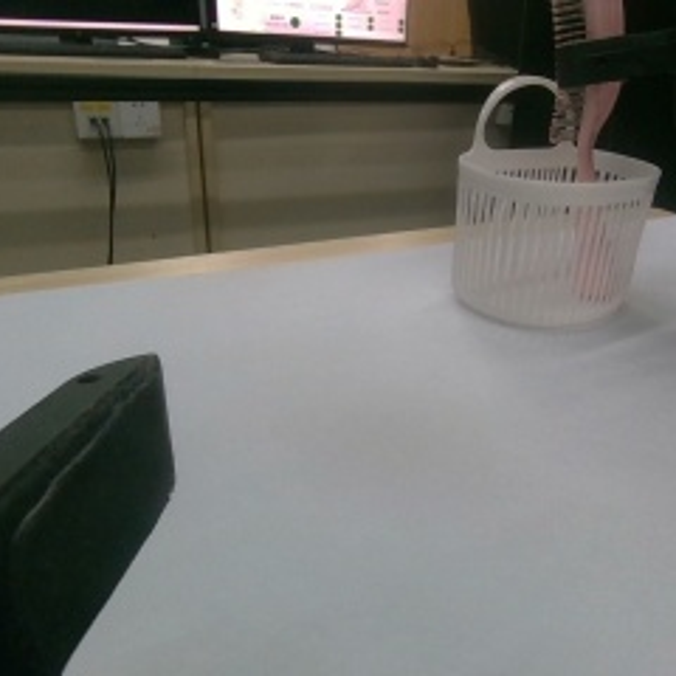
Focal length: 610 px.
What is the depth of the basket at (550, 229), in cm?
38.3
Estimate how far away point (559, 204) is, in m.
0.348
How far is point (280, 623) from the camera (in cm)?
19.3
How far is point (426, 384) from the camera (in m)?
0.324
